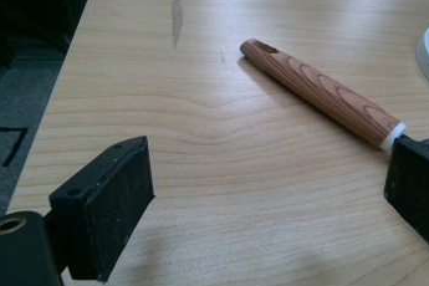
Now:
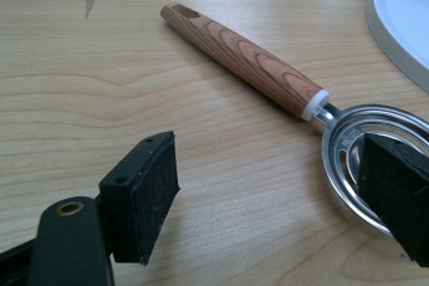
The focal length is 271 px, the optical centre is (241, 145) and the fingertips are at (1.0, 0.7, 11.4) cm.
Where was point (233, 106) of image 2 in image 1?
[313, 132]
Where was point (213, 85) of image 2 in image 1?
[292, 112]
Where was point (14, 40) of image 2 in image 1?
[117, 64]
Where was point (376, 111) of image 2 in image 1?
out of view
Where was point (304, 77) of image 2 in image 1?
[381, 110]
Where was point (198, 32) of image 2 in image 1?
[279, 66]
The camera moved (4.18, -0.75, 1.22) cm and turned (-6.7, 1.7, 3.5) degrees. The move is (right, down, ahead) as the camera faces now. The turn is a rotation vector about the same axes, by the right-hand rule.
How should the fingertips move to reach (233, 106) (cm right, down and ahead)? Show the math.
In image 1: (313, 132)
Lens distortion: small
With the camera's turn undone = (313, 132) rotated by (6.7, -1.7, -3.5) degrees = (303, 96)
Shift in x = 303 - 233 = 70 px
Pixels from centre = 303 - 241 = 62 px
Depth = (focal length * move right - pixels from centre * move ahead) / shift = (271 * 4.18 - 62 * 1.22) / 70 = (1132.78 - 75.64) / 70 = 1057.14 / 70 = 15.1 cm
Right of the camera = (x - centre x) * depth / focal length = (233 - 241) * 15.1 / 271 = -0.4 cm
Down from the camera = (y - centre y) * depth / focal length = (106 - 145) * 15.1 / 271 = -2.2 cm
From the fingertips = (right, down, depth) - fingertips = (-0.4, -2.2, 15.1) - (1.0, 0.7, 11.4) = (-1.4, -2.9, 3.7) cm
If I closed now, would that point be between the fingertips? no
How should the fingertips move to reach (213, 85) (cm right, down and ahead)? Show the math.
In image 1: (292, 112)
Lens distortion: small
With the camera's turn undone = (292, 112) rotated by (6.7, -1.7, -3.5) degrees = (282, 77)
Shift in x = 282 - 213 = 69 px
Pixels from centre = 282 - 241 = 41 px
Depth = (focal length * move right - pixels from centre * move ahead) / shift = (271 * 4.18 - 41 * 1.22) / 69 = (1132.78 - 50.02) / 69 = 1082.76 / 69 = 15.7 cm
Right of the camera = (x - centre x) * depth / focal length = (213 - 241) * 15.7 / 271 = -1.6 cm
Down from the camera = (y - centre y) * depth / focal length = (85 - 145) * 15.7 / 271 = -3.5 cm
From the fingertips = (right, down, depth) - fingertips = (-1.6, -3.5, 15.7) - (1.0, 0.7, 11.4) = (-2.6, -4.2, 4.3) cm
If I closed now, would that point be between the fingertips? no
